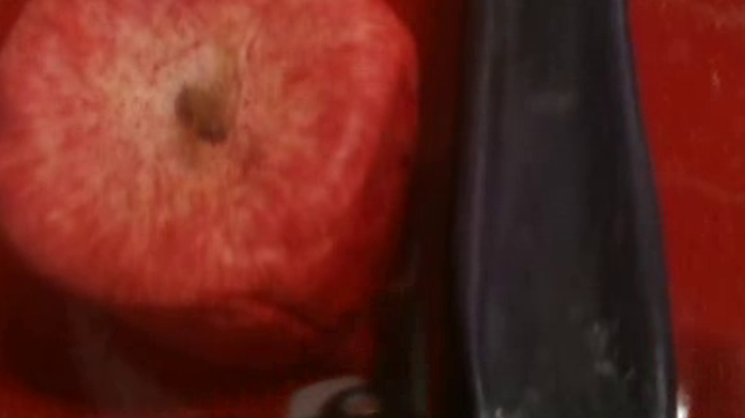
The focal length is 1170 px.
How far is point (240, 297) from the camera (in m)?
0.175
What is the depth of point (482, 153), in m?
0.200
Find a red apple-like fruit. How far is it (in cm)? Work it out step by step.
Position in the image: (200, 163)
Opposite edges: (10, 35), (396, 228)
Size in the image = sqrt((396 - 10)^2 + (228 - 35)^2) = 432 px
Physical size: about 7.1 cm
Distance = focal length * physical size / size in the image = 1170 * 7.1 / 432 = 19.2 cm
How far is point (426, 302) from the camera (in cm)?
22.4
